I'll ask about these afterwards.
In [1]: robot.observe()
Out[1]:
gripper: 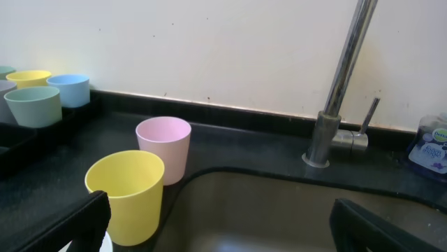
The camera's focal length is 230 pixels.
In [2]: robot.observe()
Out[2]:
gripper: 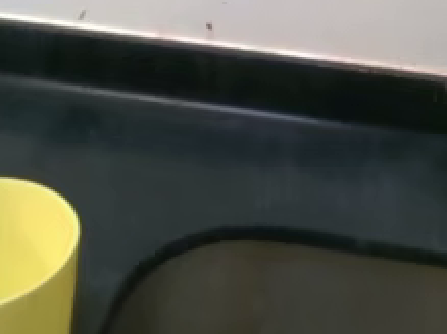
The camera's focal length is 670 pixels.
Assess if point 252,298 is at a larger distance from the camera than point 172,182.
no
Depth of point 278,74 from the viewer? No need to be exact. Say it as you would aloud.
four hundred ninety-one millimetres
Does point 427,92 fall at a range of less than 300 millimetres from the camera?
no
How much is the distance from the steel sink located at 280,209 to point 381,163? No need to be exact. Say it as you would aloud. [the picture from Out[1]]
two hundred fifty-six millimetres
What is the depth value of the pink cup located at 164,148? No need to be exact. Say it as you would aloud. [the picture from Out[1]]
two hundred ninety-seven millimetres
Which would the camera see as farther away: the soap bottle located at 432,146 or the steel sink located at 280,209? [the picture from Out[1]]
the soap bottle
